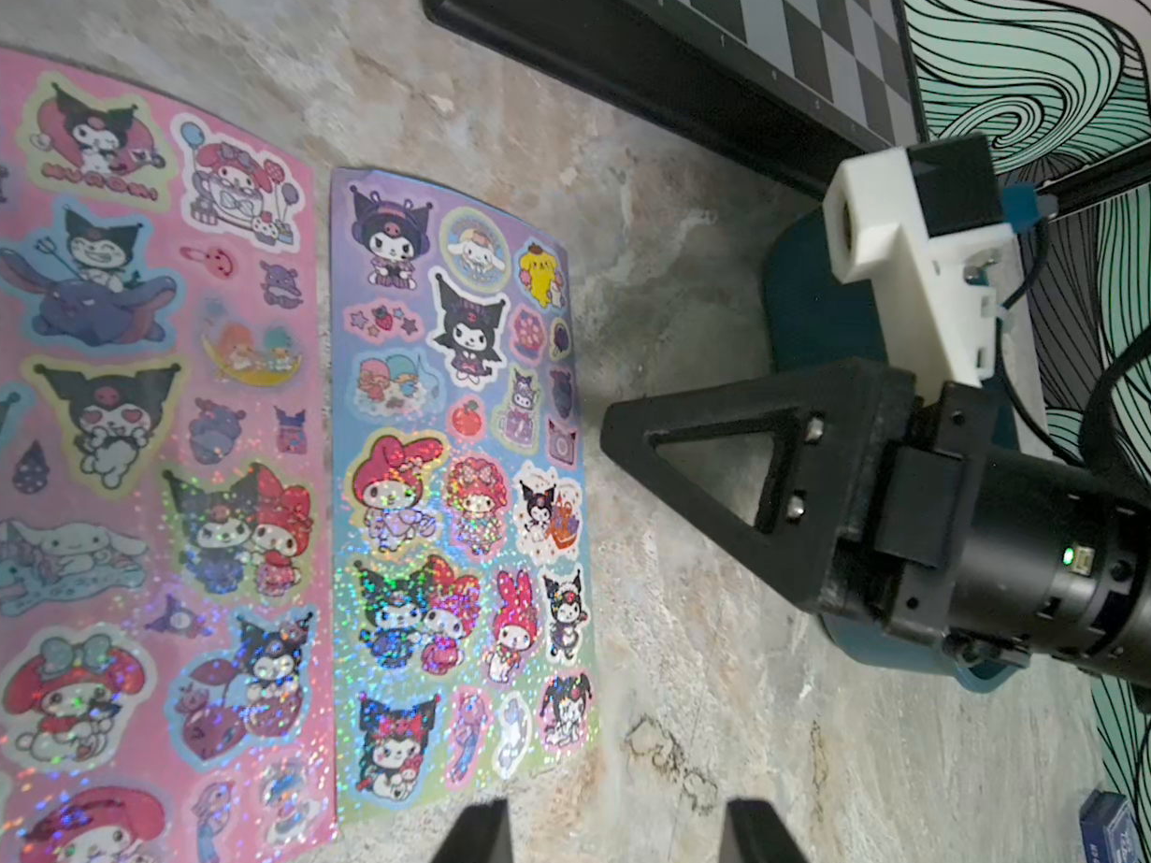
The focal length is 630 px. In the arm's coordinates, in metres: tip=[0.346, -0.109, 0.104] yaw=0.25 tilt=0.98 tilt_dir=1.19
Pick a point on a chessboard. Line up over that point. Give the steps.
Chessboard: pixel (713, 11)
Spot straight below the gripper: (372, 751)
Error right in the picture ≈ 0.100 m
Error up in the picture ≈ 0.268 m
Picture right, in the arm's axes = (cos(yaw), sin(yaw)) = (cos(0.25), sin(0.25)) = (0.969, 0.247)
Picture up, in the arm's axes = (-sin(yaw), cos(yaw)) = (-0.247, 0.969)
Move = error right × picture right + error up × picture up = 0.100 × (0.969, 0.247) + 0.268 × (-0.247, 0.969) = (0.031, 0.284) m
Target = tip + move = (0.346, -0.109) + (0.031, 0.284) = (0.377, 0.175) m
Distance to move = √(0.031² + 0.284²) = 0.286 m
Lined up before moving (within 0.02 m)? 0.286 ≥ 0.02, so no
